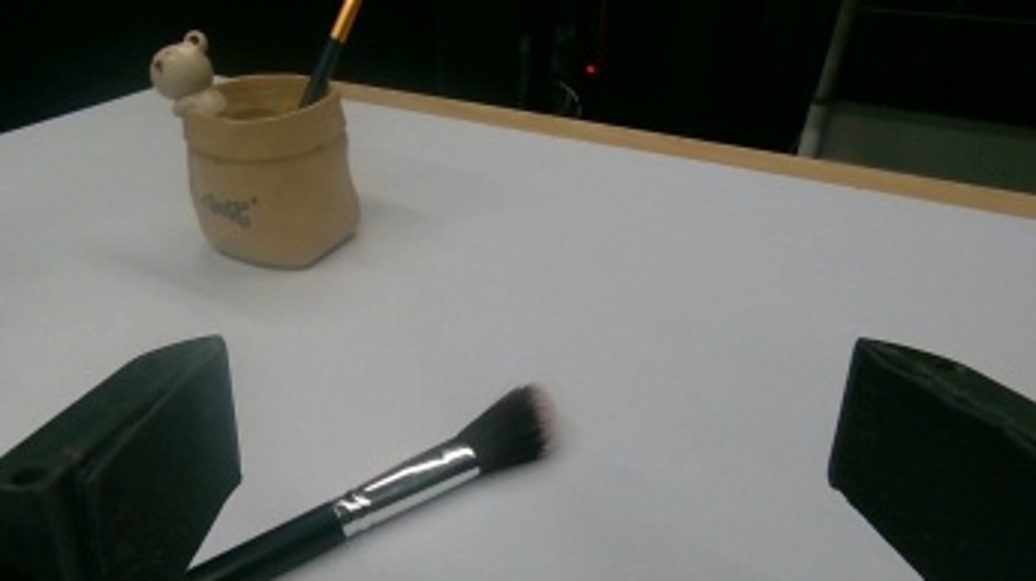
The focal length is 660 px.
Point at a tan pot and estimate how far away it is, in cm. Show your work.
Location: (269, 173)
Edges: (189, 180), (348, 163)
Size in pixels = sqrt((348 - 189)^2 + (180 - 163)^2) = 160 px
Physical size: about 7.8 cm
Depth = focal length * physical size / size in pixels = 660 * 7.8 / 160 = 32.2 cm
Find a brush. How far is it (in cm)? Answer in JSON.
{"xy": [504, 441], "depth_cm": 20.9}
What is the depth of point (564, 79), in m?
1.978
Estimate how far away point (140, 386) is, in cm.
7.5
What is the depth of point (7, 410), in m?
0.250
